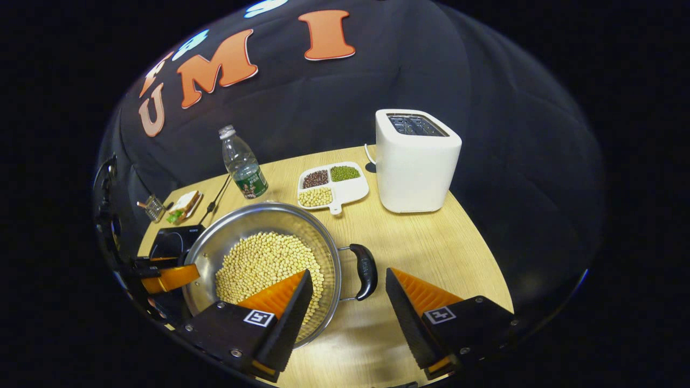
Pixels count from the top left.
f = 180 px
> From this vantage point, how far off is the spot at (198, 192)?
17.4 inches
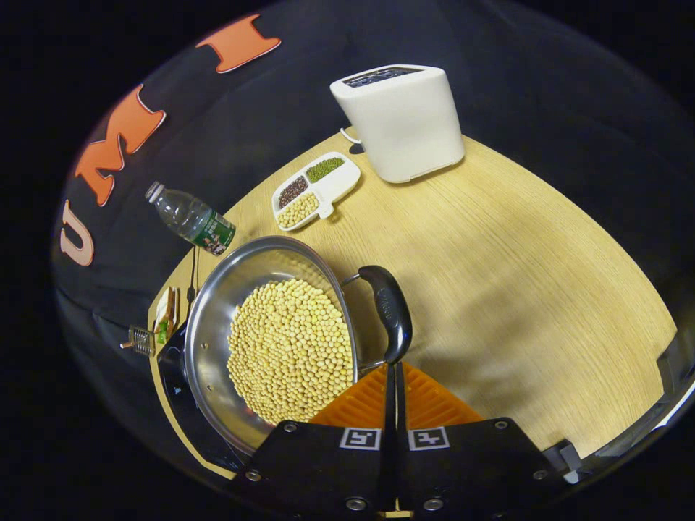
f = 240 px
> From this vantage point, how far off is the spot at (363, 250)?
10.1 inches
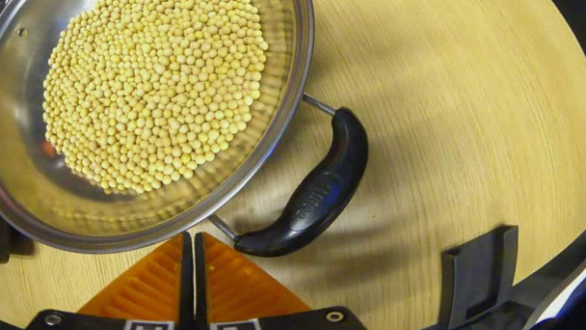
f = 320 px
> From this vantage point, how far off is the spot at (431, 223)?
7.0 inches
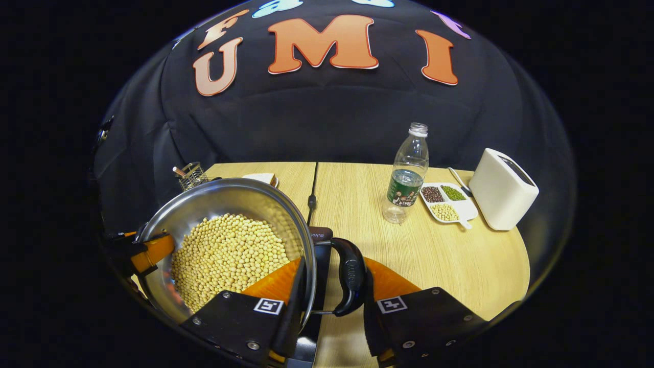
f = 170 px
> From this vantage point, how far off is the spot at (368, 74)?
14.6 inches
